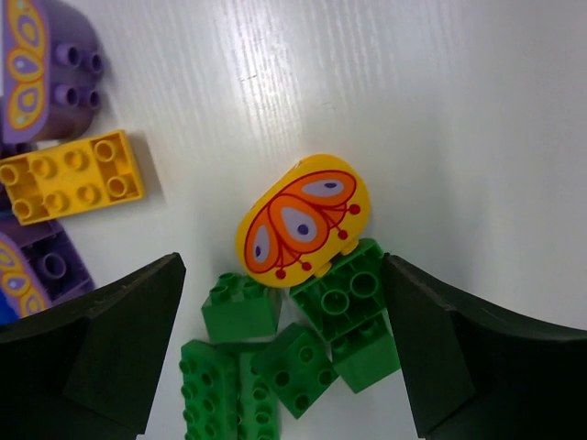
For horizontal centring in the image, the purple brick seen at (x=53, y=63) has to move to the right.
Compared with the yellow rounded plastic brick seen at (x=310, y=217), the purple brick seen at (x=53, y=63) sits to the left in the photo.
The way the yellow rounded plastic brick seen at (x=310, y=217) must go, vertically in the frame, to land at the purple brick seen at (x=53, y=63) is up.
